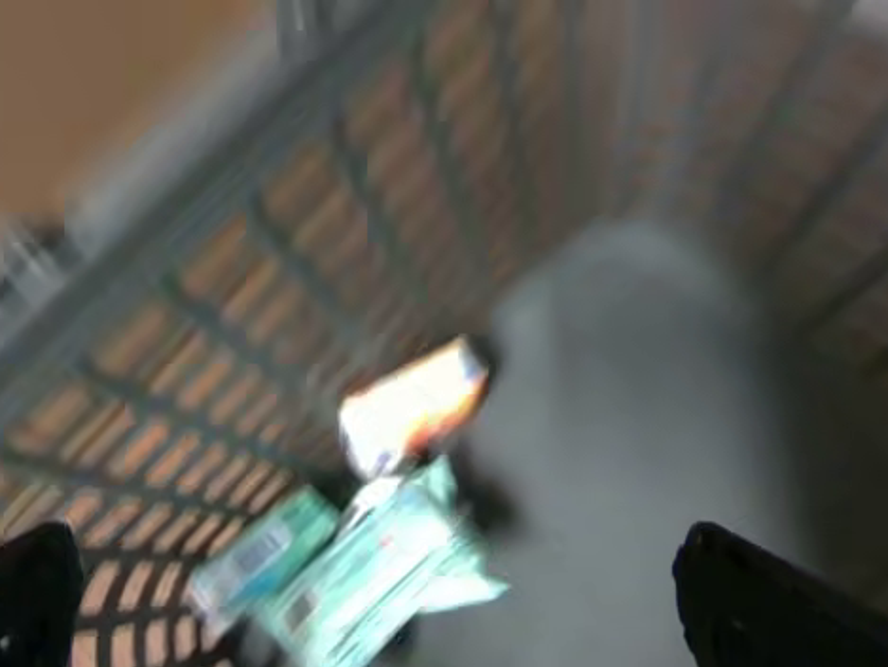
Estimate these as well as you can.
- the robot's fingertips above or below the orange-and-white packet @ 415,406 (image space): Below.
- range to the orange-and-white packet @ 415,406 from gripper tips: 9 inches.
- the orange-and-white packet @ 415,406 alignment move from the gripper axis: 1 inch right; 4 inches down.
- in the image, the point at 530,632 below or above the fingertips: Below.
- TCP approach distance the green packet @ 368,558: 6 inches.
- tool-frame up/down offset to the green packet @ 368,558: You'd move 6 inches down.
